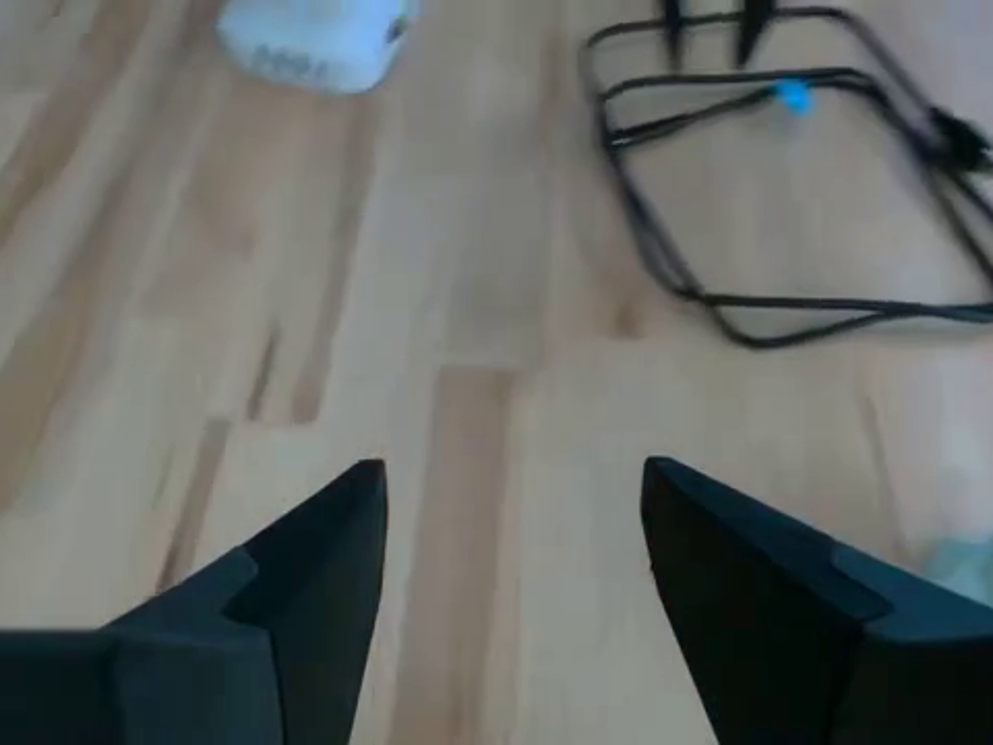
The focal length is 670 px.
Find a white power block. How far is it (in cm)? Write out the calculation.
Location: (317, 44)
Opposite edges: (226, 46), (398, 46)
Apparent span = 398 - 226 = 172 px
Real span ≈ 8.8 cm
Distance = focal length · real span / apparent span = 670 · 8.8 / 172 = 34.3 cm
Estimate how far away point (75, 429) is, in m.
0.258
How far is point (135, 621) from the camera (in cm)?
5.7
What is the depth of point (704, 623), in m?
0.086
